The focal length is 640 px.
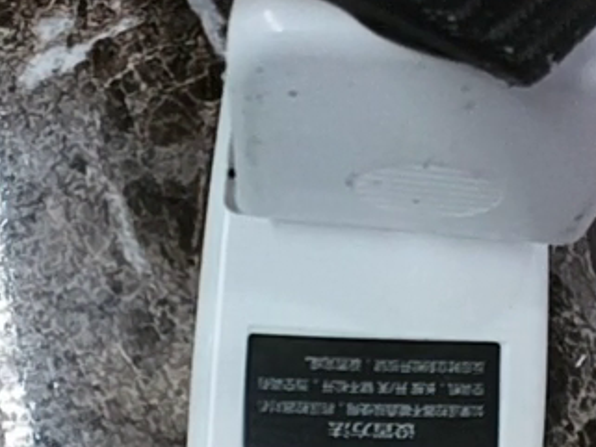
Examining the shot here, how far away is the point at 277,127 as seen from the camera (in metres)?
0.072

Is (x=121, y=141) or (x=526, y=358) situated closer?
(x=526, y=358)

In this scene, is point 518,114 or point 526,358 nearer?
point 518,114

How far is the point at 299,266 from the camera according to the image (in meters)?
0.091

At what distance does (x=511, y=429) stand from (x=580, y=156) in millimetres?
41

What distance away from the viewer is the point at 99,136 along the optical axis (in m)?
0.119

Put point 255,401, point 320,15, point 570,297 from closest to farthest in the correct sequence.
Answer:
point 320,15, point 255,401, point 570,297

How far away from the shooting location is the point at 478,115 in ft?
0.219

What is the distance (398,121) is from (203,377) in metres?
0.045

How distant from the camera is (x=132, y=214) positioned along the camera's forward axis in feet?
0.375

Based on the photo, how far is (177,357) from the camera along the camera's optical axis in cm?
10.7

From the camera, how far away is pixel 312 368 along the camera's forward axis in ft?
0.287

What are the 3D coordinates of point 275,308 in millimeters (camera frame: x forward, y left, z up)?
(90, 3, -12)

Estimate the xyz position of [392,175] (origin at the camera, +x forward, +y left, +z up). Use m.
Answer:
(0.078, -0.012, 0.006)

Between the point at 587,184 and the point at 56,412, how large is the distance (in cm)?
9.4

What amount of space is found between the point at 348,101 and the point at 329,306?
0.111 feet

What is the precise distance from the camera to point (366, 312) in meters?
0.090

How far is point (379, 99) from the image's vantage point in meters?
0.066

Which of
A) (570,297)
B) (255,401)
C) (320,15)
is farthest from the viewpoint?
(570,297)

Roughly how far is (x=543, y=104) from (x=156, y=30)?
0.087m

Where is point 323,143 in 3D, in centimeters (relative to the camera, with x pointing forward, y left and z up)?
(7.4, -0.3, 0.9)

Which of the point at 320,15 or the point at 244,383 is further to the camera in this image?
the point at 244,383
